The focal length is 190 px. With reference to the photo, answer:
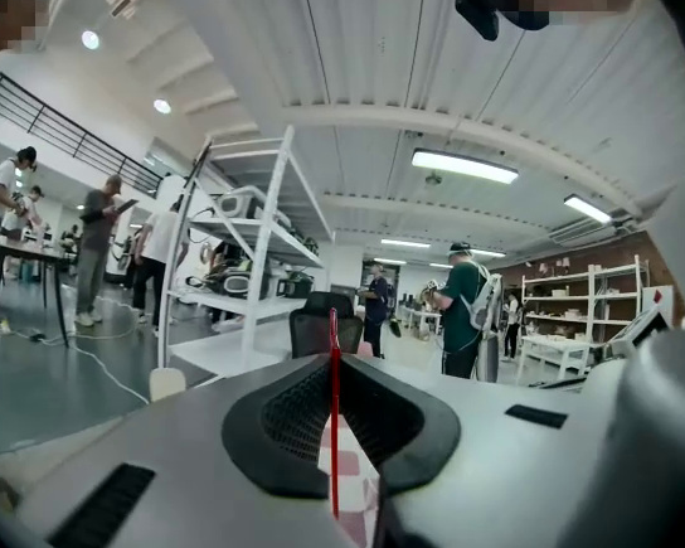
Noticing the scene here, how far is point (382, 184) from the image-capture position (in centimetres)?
289.1

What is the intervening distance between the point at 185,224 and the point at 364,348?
201.2cm

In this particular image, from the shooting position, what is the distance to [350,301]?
4.476 ft

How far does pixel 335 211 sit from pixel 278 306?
11.387ft

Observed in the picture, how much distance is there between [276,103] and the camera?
1.418m

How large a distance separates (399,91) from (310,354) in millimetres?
2281

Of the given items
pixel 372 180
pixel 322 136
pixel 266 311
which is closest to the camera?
pixel 266 311

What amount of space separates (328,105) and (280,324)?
2500 millimetres

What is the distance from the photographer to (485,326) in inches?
44.20

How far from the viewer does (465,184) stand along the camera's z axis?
2415 mm

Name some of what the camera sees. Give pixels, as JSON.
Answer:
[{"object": "star stick", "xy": [334, 440]}]

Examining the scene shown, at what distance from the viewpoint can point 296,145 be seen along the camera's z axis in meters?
2.139

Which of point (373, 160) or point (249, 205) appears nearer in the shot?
point (249, 205)

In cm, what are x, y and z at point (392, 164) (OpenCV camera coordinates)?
(69.8, -149.9, 234.1)

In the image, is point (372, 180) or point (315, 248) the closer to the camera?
point (315, 248)

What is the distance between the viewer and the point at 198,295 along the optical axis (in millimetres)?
851

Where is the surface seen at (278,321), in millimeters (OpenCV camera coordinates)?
(-820, 630, 2370)

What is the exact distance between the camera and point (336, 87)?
1291 mm
